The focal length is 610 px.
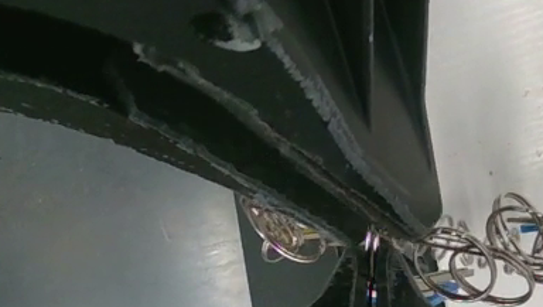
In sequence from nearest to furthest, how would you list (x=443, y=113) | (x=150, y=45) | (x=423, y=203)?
(x=150, y=45)
(x=423, y=203)
(x=443, y=113)

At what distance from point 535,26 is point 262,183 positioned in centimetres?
27.3

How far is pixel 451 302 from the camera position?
339mm

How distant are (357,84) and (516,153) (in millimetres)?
250

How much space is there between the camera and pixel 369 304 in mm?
102

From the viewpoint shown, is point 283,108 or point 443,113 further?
point 443,113

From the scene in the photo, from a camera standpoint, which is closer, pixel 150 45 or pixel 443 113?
pixel 150 45

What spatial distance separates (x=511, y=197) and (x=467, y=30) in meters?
0.10

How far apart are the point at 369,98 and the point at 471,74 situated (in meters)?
0.25

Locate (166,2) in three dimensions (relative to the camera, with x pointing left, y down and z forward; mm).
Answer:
(11, -16, 69)

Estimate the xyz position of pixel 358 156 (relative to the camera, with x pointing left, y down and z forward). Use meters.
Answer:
(-0.016, 0.001, 0.109)

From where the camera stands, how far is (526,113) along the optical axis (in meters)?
0.33

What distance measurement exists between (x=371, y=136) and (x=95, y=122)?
4.7cm

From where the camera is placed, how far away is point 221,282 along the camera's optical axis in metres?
0.42

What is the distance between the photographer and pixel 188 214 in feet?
1.42

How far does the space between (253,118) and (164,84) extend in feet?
0.04

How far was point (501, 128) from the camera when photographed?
1.093 feet

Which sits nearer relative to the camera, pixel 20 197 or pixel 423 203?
pixel 423 203

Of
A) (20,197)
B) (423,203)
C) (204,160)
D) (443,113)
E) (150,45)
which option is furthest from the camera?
(20,197)

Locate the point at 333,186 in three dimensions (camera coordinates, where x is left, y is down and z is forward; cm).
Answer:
(-1.2, 0.6, 11.2)

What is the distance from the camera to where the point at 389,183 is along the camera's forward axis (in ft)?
0.39

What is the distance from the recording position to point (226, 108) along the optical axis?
0.308 feet

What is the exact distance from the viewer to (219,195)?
421mm
